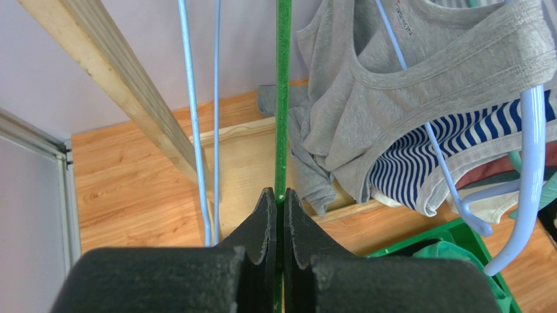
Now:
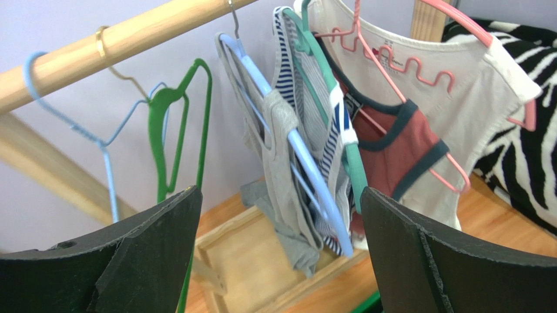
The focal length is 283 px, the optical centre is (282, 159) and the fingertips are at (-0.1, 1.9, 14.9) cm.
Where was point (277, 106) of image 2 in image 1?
[534, 27]
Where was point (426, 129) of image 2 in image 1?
out of view
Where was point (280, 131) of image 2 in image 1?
[498, 73]
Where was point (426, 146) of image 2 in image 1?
out of view
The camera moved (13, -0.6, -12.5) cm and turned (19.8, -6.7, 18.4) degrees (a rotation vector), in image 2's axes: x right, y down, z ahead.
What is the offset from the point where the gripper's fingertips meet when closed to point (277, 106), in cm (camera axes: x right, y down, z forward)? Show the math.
Match in image 1: (534, 27)
Lens distortion: small
Corrected for the turn = (534, 27) rotated by (-19.8, 6.7, -18.4) degrees = (518, 52)
Parallax in x = 518 - 277 = 241 px
Pixels from centre = 518 - 282 = 236 px
Depth = (focal length · move right - pixels from centre · move ahead) / parallax = (283 · 13 - 236 · (-12.5)) / 241 = (3679 - (-2950)) / 241 = 6629 / 241 = 27.5 cm
Right of the camera = (x - centre x) · depth / focal length = (277 - 282) · 27.5 / 283 = -0.5 cm
Down from the camera = (y - centre y) · depth / focal length = (106 - 159) · 27.5 / 283 = -5.2 cm
From the fingertips = (right, down, depth) - fingertips = (-0.5, -5.2, 27.5) - (-0.1, 1.9, 14.9) = (-0.4, -7.1, 12.6) cm
Is that point where the fingertips would close? no
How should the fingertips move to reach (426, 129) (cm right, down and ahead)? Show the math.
Match in image 1: out of view, so can't triangulate
Depth ≈ 31.0 cm
Right of the camera = (x - centre x) · depth / focal length = (426 - 282) · 31.0 / 283 = 15.8 cm
Down from the camera = (y - centre y) · depth / focal length = (129 - 159) · 31.0 / 283 = -3.3 cm
From the fingertips = (right, down, depth) - fingertips = (15.8, -3.3, 31.0) - (-0.1, 1.9, 14.9) = (15.9, -5.2, 16.1) cm
Is that point where the fingertips would close? no
